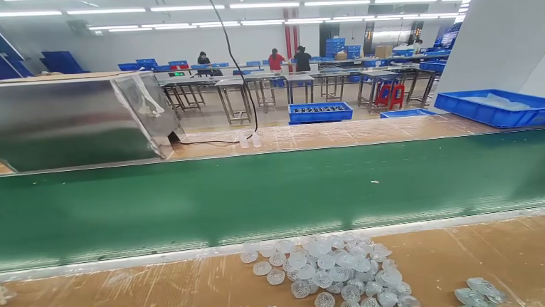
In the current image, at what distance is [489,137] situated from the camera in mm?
956

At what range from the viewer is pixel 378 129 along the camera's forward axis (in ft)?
3.806

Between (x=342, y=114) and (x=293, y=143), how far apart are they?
128.9cm

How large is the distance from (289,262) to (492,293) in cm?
37.6

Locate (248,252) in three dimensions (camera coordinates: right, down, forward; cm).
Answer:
(-5.4, 28.9, 45.6)

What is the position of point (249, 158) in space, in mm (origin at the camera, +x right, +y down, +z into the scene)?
(-97, 38, 1061)

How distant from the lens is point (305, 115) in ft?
7.685

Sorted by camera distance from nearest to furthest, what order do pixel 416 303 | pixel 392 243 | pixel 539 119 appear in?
pixel 416 303 < pixel 392 243 < pixel 539 119

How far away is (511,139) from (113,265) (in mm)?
1674

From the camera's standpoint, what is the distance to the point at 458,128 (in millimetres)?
1114

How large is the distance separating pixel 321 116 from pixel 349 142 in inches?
53.69

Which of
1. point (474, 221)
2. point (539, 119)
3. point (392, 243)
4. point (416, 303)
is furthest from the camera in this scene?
point (539, 119)

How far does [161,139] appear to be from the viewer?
1153 millimetres

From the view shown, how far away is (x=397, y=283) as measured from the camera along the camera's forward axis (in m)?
0.323

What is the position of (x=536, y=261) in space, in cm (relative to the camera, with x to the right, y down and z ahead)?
(55.9, 29.1, 34.7)

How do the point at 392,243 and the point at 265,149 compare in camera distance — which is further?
the point at 265,149

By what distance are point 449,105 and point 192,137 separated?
1.602m

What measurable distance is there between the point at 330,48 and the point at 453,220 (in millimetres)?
8191

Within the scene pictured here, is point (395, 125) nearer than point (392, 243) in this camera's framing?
No

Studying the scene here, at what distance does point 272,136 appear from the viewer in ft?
4.045

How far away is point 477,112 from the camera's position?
119.0cm

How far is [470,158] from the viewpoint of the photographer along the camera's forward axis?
40.41 inches

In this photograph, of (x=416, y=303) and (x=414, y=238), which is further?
(x=414, y=238)
